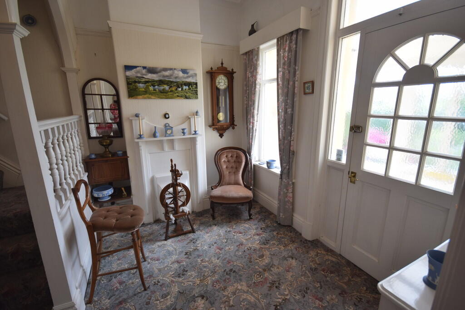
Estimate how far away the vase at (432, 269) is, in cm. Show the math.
Edge pixels: (437, 249), (427, 286)
Physical size ≈ 14.8 cm
Size in the image = sqrt((437 - 427)^2 + (286 - 249)^2) = 38 px
Focal length ≈ 210 px
Distance from the camera = focal length * physical size / size in the image = 210 * 14.8 / 38 = 81.8 cm
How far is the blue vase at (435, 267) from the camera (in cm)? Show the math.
Edge pixels: (437, 249), (427, 286)
Physical size ≈ 14.8 cm
Size in the image = sqrt((437 - 427)^2 + (286 - 249)^2) = 38 px
Distance from the camera = focal length * physical size / size in the image = 210 * 14.8 / 38 = 81.8 cm
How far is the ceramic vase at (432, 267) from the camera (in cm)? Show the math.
Edge pixels: (437, 249), (427, 286)
Physical size ≈ 14.8 cm
Size in the image = sqrt((437 - 427)^2 + (286 - 249)^2) = 38 px
Distance from the camera = focal length * physical size / size in the image = 210 * 14.8 / 38 = 81.8 cm
